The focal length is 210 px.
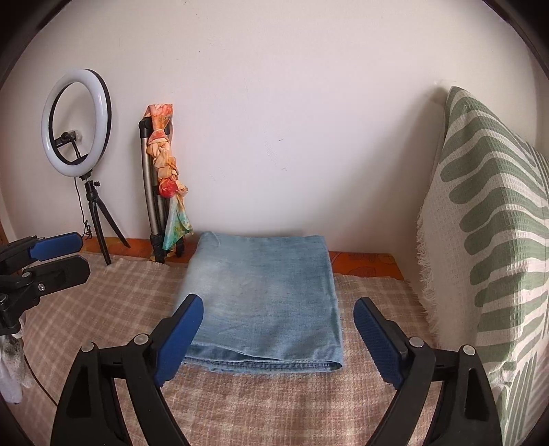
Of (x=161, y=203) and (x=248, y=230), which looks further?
(x=248, y=230)

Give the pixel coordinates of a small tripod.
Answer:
(92,192)

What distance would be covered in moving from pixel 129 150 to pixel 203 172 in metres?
0.202

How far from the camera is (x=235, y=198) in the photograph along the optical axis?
0.428 meters

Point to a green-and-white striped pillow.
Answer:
(487, 240)

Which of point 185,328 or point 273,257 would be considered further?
point 273,257

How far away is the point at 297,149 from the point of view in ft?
1.205

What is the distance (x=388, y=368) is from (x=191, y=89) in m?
0.458

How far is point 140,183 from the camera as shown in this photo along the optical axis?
0.419 meters

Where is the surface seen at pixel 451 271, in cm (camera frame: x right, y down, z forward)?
(29.0, 5.7, 26.2)

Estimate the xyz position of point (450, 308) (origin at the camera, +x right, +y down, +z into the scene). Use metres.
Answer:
(0.287, 0.118, 0.250)

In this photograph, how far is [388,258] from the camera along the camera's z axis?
46.5 centimetres

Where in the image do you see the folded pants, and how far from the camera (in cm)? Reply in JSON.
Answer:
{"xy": [264, 285], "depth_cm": 33.6}

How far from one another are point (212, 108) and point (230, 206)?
206mm

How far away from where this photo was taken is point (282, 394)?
0.219 m

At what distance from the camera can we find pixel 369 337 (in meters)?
0.083

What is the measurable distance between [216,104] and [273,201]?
0.226m

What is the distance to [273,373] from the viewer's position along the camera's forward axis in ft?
0.800

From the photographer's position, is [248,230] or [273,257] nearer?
[273,257]

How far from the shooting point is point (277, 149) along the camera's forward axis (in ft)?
1.215

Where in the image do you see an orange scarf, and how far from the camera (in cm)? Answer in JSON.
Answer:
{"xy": [165, 165], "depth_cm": 32.8}
